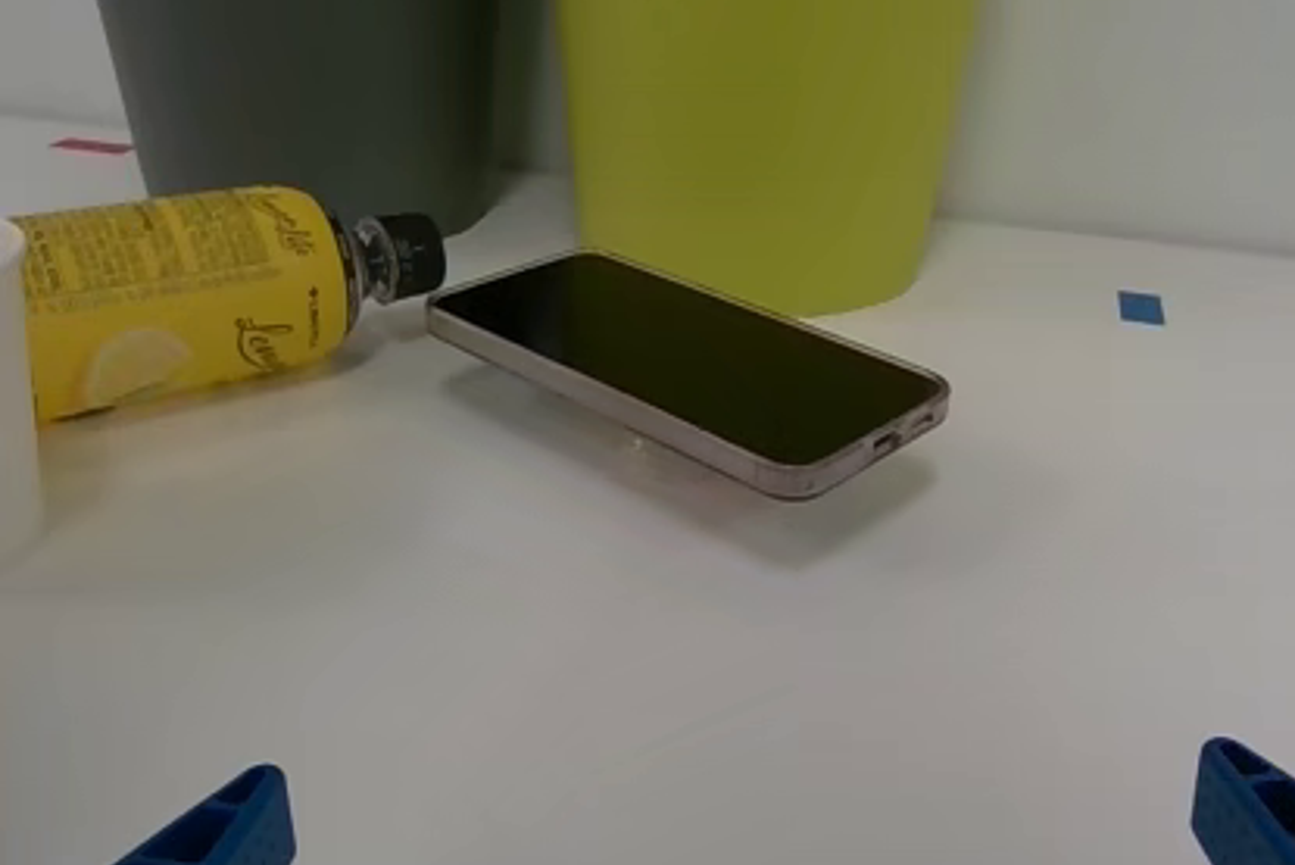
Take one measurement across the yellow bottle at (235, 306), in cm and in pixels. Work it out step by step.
Real size: about 6.5 cm
Endpoints: (220, 191), (246, 383)
Size in pixels = sqrt((246 - 220)^2 + (383 - 191)^2) = 194 px
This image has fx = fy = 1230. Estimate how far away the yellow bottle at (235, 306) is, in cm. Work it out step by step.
Distance = focal length * real size / size in pixels = 1230 * 6.5 / 194 = 41.2 cm
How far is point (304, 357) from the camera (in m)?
0.42
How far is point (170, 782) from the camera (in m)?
0.26
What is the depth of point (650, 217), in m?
0.51
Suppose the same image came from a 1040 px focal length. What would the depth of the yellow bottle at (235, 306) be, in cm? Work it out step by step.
Distance = focal length * real size / size in pixels = 1040 * 6.5 / 194 = 34.8 cm
